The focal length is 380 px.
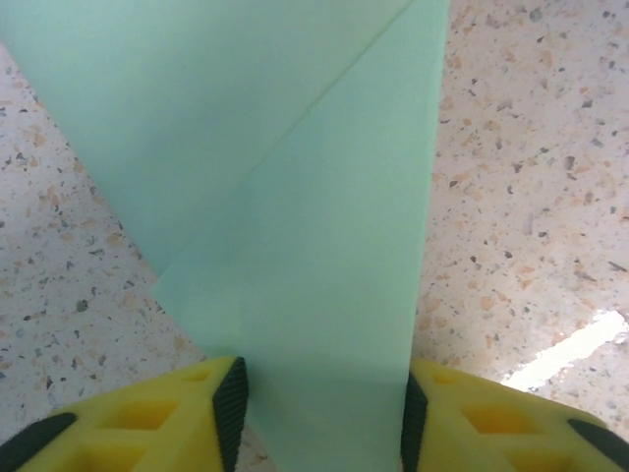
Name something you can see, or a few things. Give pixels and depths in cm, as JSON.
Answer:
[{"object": "paper", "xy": [295, 197], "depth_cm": 10.2}]

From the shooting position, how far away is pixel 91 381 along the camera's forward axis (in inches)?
4.11

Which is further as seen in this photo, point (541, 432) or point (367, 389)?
point (367, 389)

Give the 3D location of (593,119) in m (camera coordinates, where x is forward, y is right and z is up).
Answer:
(0.096, 0.071, 0.029)

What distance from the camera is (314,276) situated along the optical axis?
3.89 inches

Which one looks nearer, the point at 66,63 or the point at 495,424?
the point at 495,424

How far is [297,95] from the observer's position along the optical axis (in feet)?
0.34

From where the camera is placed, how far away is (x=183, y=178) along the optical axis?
0.351 feet

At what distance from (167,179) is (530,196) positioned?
3.81 inches

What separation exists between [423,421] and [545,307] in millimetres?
44

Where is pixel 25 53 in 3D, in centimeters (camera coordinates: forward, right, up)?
(11.7, -8.9, 5.6)

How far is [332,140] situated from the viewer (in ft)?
0.33

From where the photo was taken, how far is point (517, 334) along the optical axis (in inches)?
3.66

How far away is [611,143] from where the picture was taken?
0.10 metres

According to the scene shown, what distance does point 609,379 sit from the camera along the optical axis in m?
0.09

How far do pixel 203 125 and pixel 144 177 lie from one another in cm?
2.2

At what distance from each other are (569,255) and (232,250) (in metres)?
0.09
